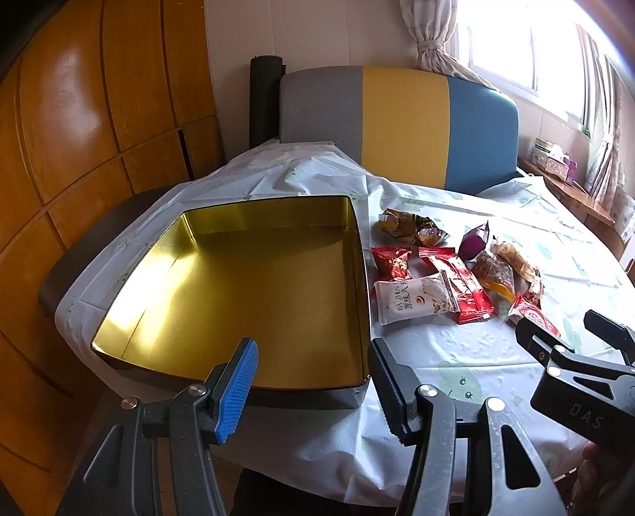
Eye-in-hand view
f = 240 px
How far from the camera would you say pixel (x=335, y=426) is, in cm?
16.7 cm
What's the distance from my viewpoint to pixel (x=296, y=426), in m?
0.170 m
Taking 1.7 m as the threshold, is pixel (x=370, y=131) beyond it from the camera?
no
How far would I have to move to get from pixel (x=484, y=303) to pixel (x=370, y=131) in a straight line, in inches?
35.6 in
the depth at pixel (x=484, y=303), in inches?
9.1 in
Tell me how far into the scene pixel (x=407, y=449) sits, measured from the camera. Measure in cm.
14.5 cm
